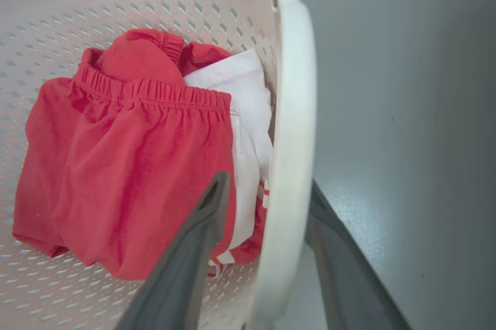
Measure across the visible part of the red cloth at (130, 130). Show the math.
True size ≈ 17.1 cm
Edges: (119, 277), (139, 32)
Size in pixels = sqrt((139 - 119)^2 + (277 - 32)^2) = 246 px
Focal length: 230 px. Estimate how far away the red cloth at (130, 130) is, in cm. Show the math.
Distance from the camera = focal length * true size / size in pixels = 230 * 17.1 / 246 = 16.0 cm
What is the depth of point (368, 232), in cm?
18.7
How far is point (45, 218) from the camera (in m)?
0.19
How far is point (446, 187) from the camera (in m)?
0.18
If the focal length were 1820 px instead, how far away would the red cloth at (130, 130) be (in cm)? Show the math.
Distance from the camera = focal length * true size / size in pixels = 1820 * 17.1 / 246 = 126.5 cm
